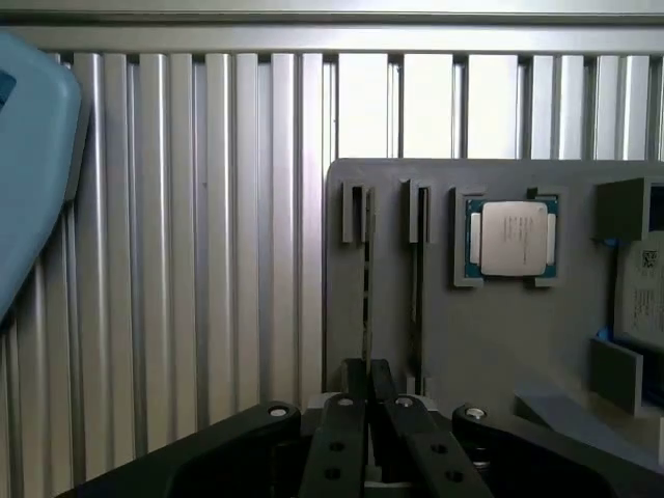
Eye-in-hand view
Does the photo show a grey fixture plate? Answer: yep
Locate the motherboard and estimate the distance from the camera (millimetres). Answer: I can't see the motherboard here.
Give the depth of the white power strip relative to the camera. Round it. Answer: I can't spot any white power strip.
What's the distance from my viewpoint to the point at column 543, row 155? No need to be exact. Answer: 249mm
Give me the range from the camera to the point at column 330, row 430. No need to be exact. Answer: 93mm
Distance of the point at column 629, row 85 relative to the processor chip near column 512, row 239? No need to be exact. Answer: 127mm
